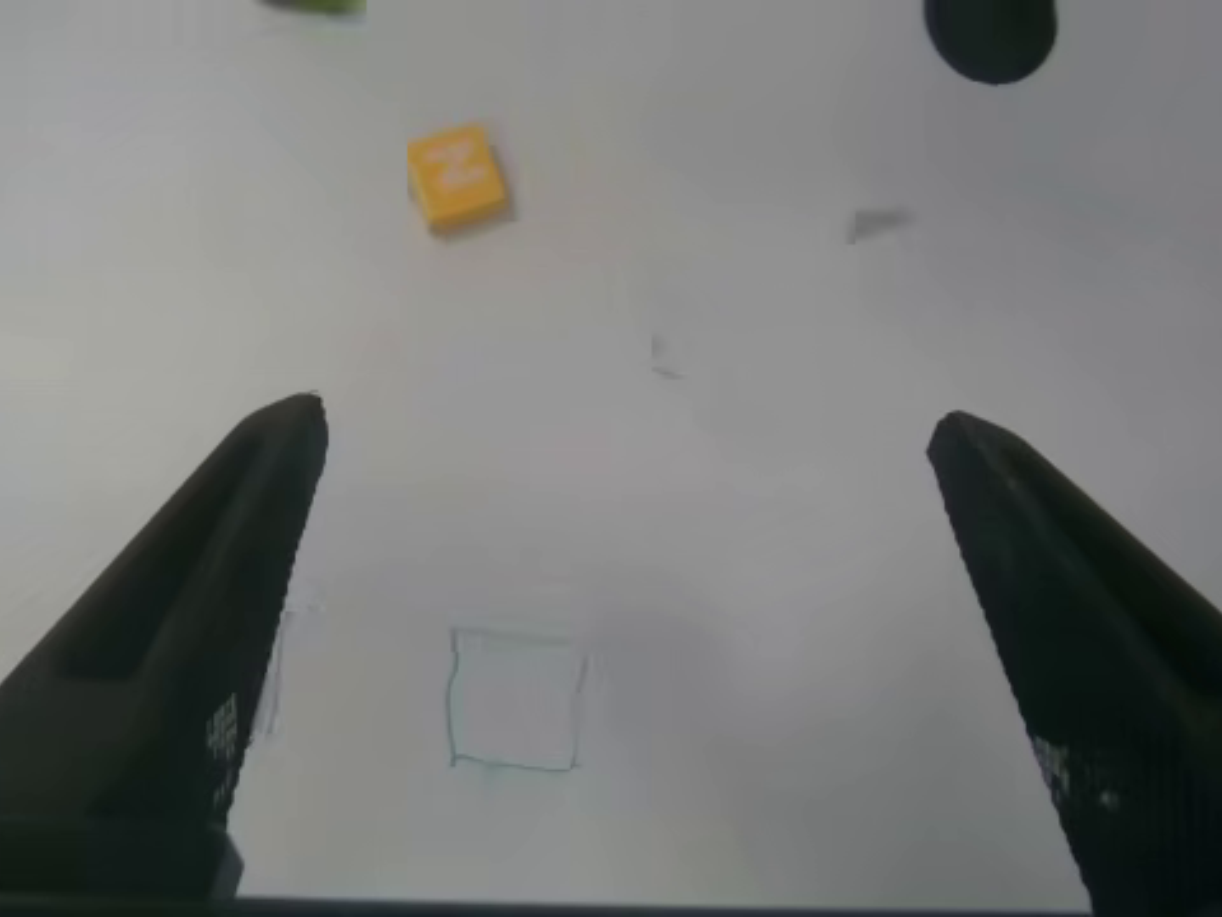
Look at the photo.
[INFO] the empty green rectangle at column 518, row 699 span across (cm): 5
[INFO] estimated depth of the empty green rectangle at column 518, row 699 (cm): 31
